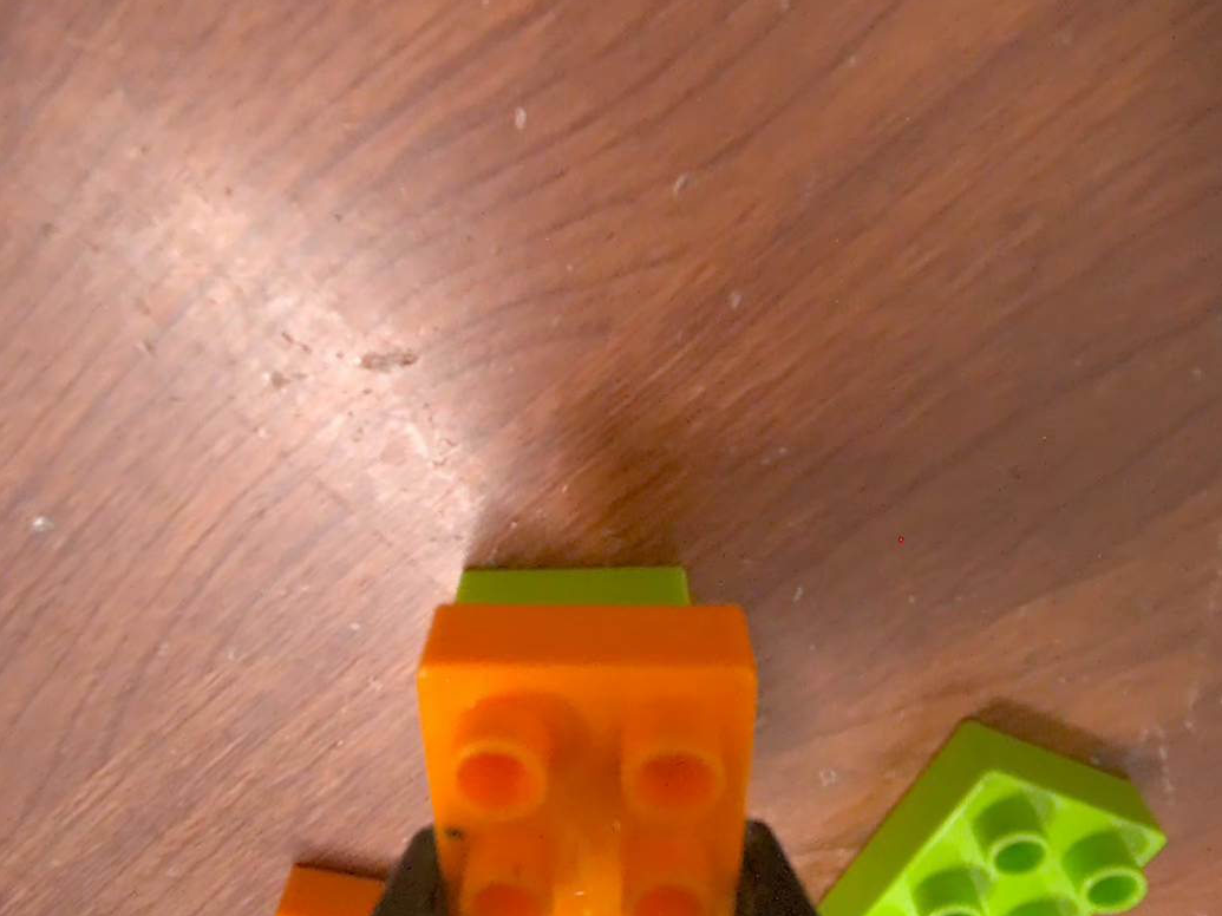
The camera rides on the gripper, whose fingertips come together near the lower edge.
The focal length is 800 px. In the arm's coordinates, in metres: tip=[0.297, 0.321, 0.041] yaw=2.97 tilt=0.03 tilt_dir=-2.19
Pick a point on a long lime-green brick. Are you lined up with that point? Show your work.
Long lime-green brick: pixel (995, 896)
Spot straight below the gripper: (610, 877)
Offset right in the picture: about 0.060 m
Offset up in the picture: about -0.028 m
Picture right, in the arm's axes = (cos(yaw), sin(yaw)) = (cos(2.97), sin(2.97)) = (-0.985, 0.171)
Picture up, in the arm's axes = (-sin(yaw), cos(yaw)) = (-0.171, -0.985)
Move = offset right * picture right + offset up * picture up = 0.060 * (-0.985, 0.171) + (-0.028) * (-0.171, -0.985) = (-0.054, 0.038) m
Goal = tip + move = (0.297, 0.321) + (-0.054, 0.038) = (0.243, 0.359) m
Distance to move = sqrt((-0.054)^2 + 0.038^2) = 0.066 m
Lined up (within 0.02 m)? 0.066 >= 0.02, so no
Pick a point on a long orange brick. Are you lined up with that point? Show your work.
Long orange brick: pixel (586, 695)
Spot straight below the gripper: (610, 877)
Offset right in the picture: about -0.003 m
Offset up in the picture: about 0.029 m
Picture right, in the arm's axes = (cos(yaw), sin(yaw)) = (cos(2.97), sin(2.97)) = (-0.985, 0.171)
Picture up, in the arm's axes = (-sin(yaw), cos(yaw)) = (-0.171, -0.985)
Move = offset right * picture right + offset up * picture up = -0.003 * (-0.985, 0.171) + 0.029 * (-0.171, -0.985) = (-0.002, -0.029) m
Goal = tip + move = (0.297, 0.321) + (-0.002, -0.029) = (0.295, 0.292) m
Distance to move = sqrt((-0.002)^2 + (-0.029)^2) = 0.029 m
Lined up (within 0.02 m)? 0.029 >= 0.02, so no
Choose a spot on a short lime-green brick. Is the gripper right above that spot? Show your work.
Short lime-green brick: pixel (570, 582)
Spot straight below the gripper: (610, 877)
Offset right in the picture: about -0.006 m
Offset up in the picture: about 0.020 m
Picture right, in the arm's axes = (cos(yaw), sin(yaw)) = (cos(2.97), sin(2.97)) = (-0.985, 0.171)
Picture up, in the arm's axes = (-sin(yaw), cos(yaw)) = (-0.171, -0.985)
Move = offset right * picture right + offset up * picture up = -0.006 * (-0.985, 0.171) + 0.020 * (-0.171, -0.985) = (0.002, -0.021) m
Goal = tip + move = (0.297, 0.321) + (0.002, -0.021) = (0.299, 0.300) m
Distance to move = sqrt(0.002^2 + (-0.021)^2) = 0.021 m
Lined up (within 0.02 m)? 0.021 >= 0.02, so no
